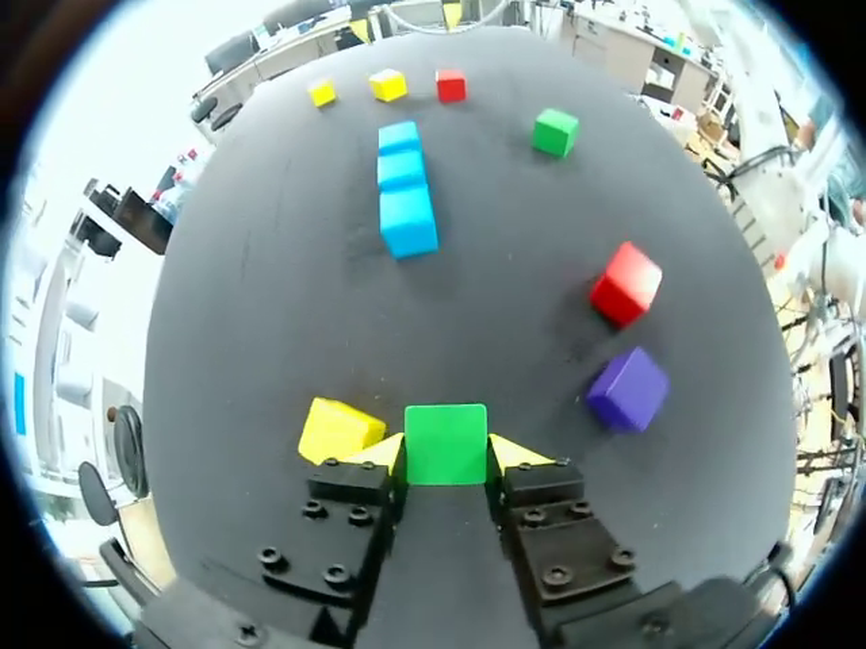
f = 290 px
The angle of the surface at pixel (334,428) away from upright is 87 degrees.
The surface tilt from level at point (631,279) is 1 degree.
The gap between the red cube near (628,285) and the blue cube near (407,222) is 3.7 inches.
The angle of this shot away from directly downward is 20 degrees.
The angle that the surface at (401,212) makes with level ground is 0 degrees.
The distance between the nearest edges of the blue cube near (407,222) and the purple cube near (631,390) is 4.6 inches.
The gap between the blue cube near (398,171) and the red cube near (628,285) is 4.7 inches.
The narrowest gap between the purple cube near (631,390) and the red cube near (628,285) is 0.8 inches.
